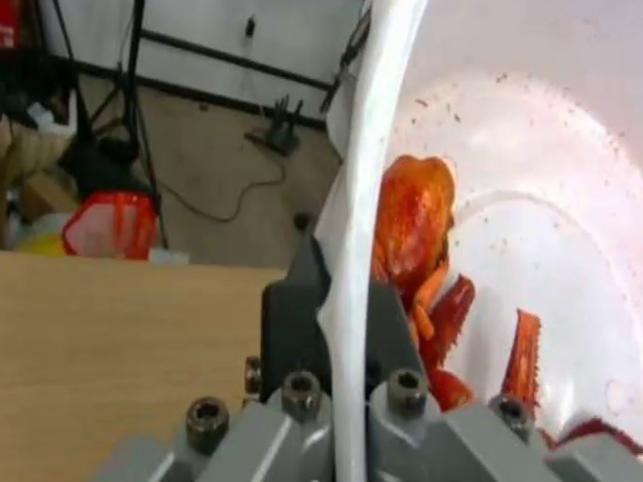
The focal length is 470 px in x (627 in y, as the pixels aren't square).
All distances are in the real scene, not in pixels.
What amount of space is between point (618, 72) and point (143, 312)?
1.595 ft

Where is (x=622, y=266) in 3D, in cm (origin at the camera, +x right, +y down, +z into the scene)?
(13.8, 0.9, 22.8)

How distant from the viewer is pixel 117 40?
8.424 feet

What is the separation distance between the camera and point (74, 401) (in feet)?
1.415

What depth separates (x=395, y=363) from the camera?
0.359ft

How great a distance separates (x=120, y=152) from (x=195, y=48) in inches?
31.16

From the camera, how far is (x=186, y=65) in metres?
2.689

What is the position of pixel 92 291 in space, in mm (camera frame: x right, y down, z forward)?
(-271, 44, 529)

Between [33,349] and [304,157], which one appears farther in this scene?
[304,157]

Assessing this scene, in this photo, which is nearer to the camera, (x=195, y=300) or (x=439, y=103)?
(x=439, y=103)

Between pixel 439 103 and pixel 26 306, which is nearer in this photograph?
pixel 439 103

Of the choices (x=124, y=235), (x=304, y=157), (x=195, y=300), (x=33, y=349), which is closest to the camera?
(x=33, y=349)

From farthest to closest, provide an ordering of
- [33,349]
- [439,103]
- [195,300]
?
[195,300] → [33,349] → [439,103]

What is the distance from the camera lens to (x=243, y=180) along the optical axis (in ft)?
8.286

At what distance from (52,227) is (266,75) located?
1.768m

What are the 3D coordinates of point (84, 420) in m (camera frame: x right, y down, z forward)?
(-0.227, 0.129, 0.423)

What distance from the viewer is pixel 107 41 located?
255.7cm

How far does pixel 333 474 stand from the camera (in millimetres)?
99

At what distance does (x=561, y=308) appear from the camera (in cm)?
22.5

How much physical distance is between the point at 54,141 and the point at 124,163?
326 millimetres

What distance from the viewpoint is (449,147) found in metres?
0.208

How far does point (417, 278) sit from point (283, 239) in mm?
2162

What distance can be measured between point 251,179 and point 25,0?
125.1 centimetres
